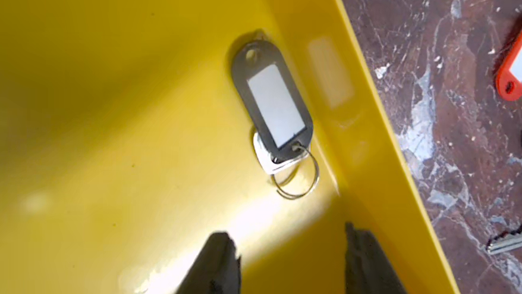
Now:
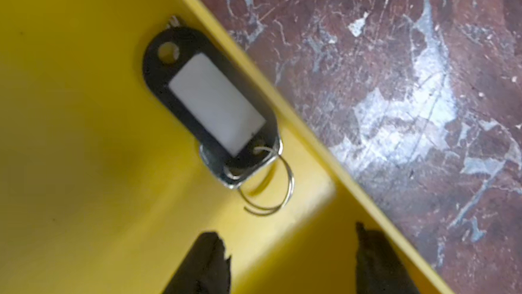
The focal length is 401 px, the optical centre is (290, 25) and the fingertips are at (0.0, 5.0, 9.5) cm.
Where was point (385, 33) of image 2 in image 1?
[398, 81]
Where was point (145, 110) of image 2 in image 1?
[224, 96]
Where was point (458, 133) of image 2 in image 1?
[430, 169]
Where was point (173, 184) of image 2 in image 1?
[226, 161]
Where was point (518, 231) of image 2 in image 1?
[457, 256]
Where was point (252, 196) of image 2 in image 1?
[283, 183]
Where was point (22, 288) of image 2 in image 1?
[93, 217]
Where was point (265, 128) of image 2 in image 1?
[303, 132]
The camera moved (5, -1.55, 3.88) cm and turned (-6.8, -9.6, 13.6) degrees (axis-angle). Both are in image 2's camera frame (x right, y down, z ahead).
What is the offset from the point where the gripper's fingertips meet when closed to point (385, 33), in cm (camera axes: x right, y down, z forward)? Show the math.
Match in image 1: (398, 81)
Lens distortion: small
Corrected for the turn = (398, 81) rotated by (6.8, 9.6, -13.6) degrees = (478, -1)
Shift in x = 478 - 385 = 93 px
Pixels from centre = 478 - 290 = 188 px
Depth = (focal length * move right - pixels from centre * move ahead) / shift = (401 * 5 - 188 * 3.88) / 93 = (2005 - 729.44) / 93 = 1275.56 / 93 = 13.7 cm
Right of the camera = (x - centre x) * depth / focal length = (385 - 290) * 13.7 / 401 = 3.2 cm
Down from the camera = (y - centre y) * depth / focal length = (33 - 25) * 13.7 / 401 = 0.3 cm
Offset = (right, down, depth) - fingertips = (3.2, 0.3, 13.7) - (0.0, 5.0, 9.5) = (3.2, -4.7, 4.2) cm
Would the fingertips close on that exact spot? no
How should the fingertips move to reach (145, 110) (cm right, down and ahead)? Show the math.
Match in image 1: (224, 96)
Lens distortion: small
Corrected for the turn = (224, 96) rotated by (6.8, 9.6, -13.6) degrees = (304, 53)
Shift in x = 304 - 145 = 159 px
Pixels from centre = 304 - 290 = 14 px
Depth = (focal length * move right - pixels from centre * move ahead) / shift = (401 * 5 - 14 * 3.88) / 159 = (2005 - 54.32) / 159 = 1950.68 / 159 = 12.3 cm
Right of the camera = (x - centre x) * depth / focal length = (145 - 290) * 12.3 / 401 = -4.4 cm
Down from the camera = (y - centre y) * depth / focal length = (110 - 25) * 12.3 / 401 = 2.6 cm
Offset = (right, down, depth) - fingertips = (-4.4, 2.6, 12.3) - (0.0, 5.0, 9.5) = (-4.4, -2.4, 2.8) cm
Would the fingertips close on that exact spot? no
